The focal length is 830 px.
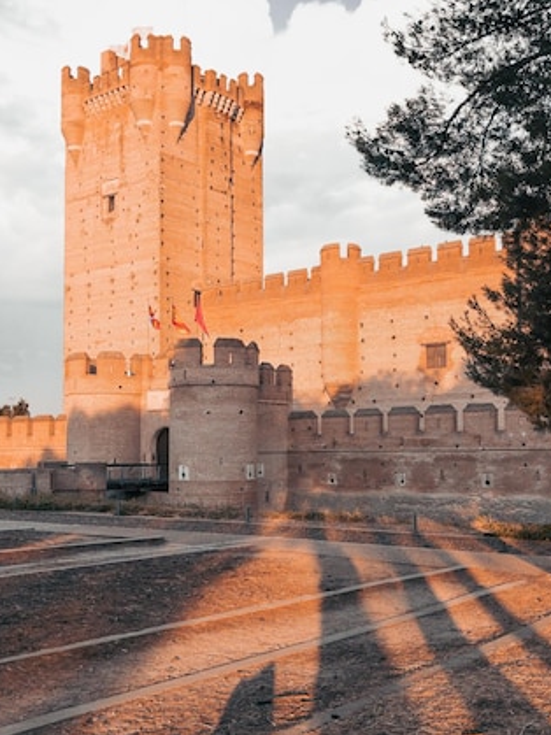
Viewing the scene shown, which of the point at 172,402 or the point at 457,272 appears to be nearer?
the point at 172,402

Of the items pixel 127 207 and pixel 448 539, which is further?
pixel 127 207

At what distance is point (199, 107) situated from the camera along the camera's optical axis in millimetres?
45214

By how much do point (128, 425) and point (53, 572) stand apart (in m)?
22.1

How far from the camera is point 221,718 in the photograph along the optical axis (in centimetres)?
509

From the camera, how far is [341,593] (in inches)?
381

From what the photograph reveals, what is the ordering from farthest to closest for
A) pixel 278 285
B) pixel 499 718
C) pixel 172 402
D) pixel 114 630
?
pixel 278 285
pixel 172 402
pixel 114 630
pixel 499 718

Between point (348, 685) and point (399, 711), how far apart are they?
71cm

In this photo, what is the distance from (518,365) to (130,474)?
76.2ft

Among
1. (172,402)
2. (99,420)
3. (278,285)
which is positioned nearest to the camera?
(172,402)

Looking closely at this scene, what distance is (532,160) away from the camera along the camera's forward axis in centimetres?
945

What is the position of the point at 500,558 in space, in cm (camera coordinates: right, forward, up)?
(341, 1248, -289)

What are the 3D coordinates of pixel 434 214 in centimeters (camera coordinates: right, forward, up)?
(189, 992, 181)

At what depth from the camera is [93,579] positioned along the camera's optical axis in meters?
10.8

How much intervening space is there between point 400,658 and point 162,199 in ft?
126

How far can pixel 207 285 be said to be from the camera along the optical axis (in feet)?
146

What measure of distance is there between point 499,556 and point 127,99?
123 ft

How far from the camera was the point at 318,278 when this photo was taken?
37644 millimetres

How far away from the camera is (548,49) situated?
8.37m

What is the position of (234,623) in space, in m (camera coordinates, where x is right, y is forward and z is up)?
(-0.40, 8.07, -2.50)

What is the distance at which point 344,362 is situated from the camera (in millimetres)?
36710

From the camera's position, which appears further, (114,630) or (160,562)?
(160,562)

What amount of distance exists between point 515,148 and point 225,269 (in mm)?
36888
